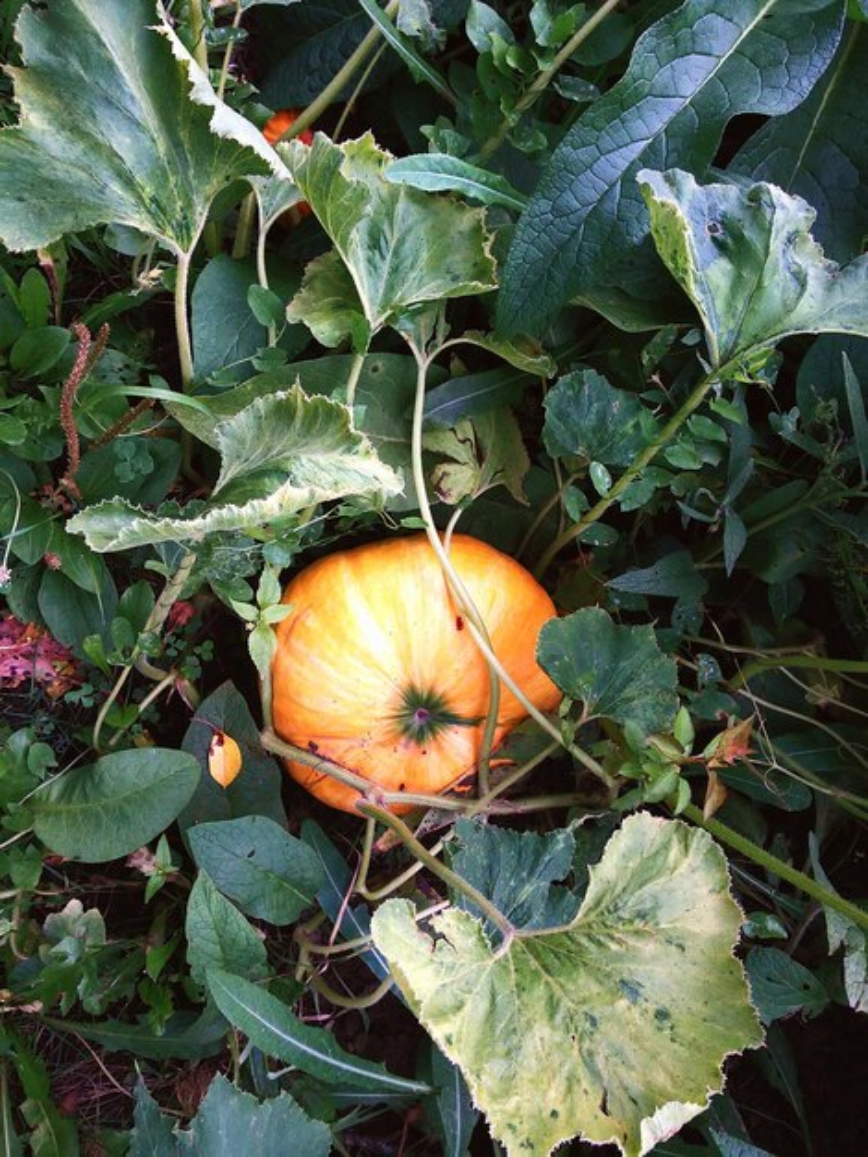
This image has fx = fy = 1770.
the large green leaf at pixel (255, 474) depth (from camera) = 1.3 meters.
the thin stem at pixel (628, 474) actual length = 0.2 meters.
